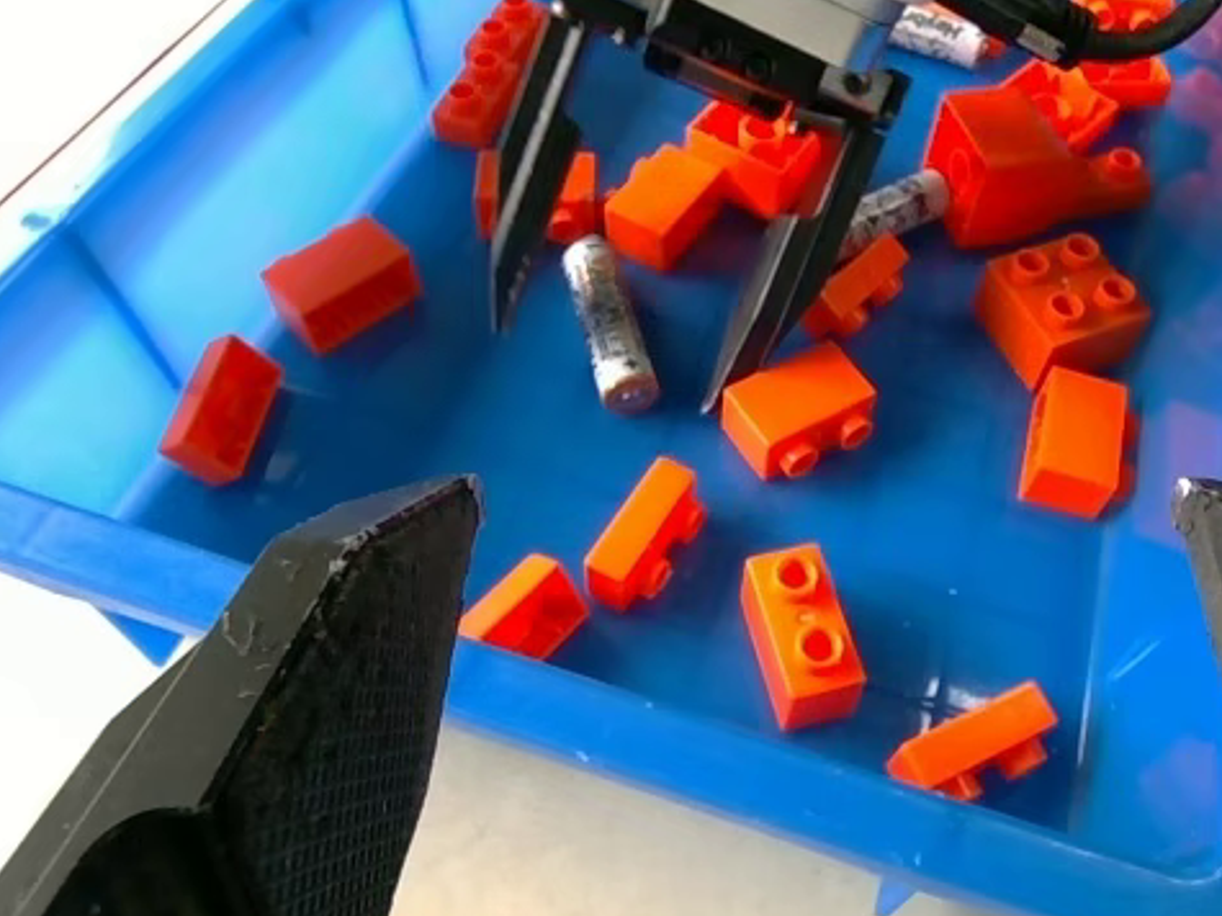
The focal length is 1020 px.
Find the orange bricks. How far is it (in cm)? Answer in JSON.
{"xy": [796, 407], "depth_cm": 21.8}
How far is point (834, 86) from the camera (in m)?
0.195
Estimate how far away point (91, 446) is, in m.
0.192
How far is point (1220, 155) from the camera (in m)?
0.232
